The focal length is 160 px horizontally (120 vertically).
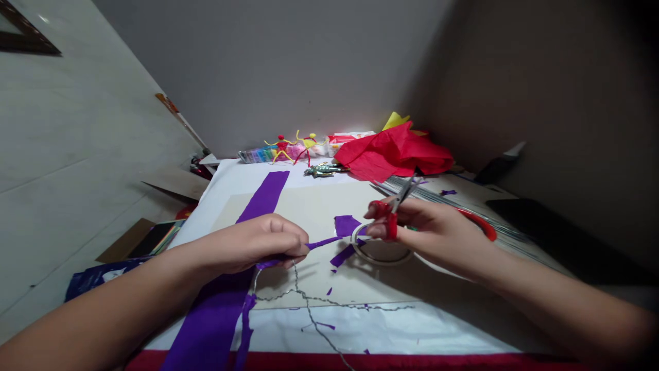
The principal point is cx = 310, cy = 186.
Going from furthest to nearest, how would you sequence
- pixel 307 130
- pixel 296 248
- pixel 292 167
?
pixel 307 130 → pixel 292 167 → pixel 296 248

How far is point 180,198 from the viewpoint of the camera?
1.462 meters

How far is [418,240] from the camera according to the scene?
0.148m

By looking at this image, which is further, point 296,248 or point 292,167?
point 292,167

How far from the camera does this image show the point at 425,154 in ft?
1.243

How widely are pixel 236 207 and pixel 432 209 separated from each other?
0.361 meters

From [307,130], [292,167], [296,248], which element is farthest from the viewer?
[307,130]

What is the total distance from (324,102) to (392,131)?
29.1 cm

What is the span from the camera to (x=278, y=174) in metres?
0.484

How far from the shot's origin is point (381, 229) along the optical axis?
0.523 ft

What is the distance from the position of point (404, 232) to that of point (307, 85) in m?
0.676

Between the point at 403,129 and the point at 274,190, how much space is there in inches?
15.21

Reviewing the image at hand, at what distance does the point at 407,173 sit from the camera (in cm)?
40.0

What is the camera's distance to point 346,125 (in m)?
0.561

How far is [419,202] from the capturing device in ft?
0.519

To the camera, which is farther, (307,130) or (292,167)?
(307,130)

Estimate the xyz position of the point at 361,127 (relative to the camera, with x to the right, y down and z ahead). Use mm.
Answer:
(179, -271, 558)

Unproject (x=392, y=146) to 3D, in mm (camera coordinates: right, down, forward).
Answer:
(213, -134, 414)

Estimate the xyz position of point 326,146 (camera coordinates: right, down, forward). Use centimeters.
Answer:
(5.4, -17.4, 53.4)

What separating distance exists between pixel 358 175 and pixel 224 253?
36.2 centimetres

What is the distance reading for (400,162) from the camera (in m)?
0.410

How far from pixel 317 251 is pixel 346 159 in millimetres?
312
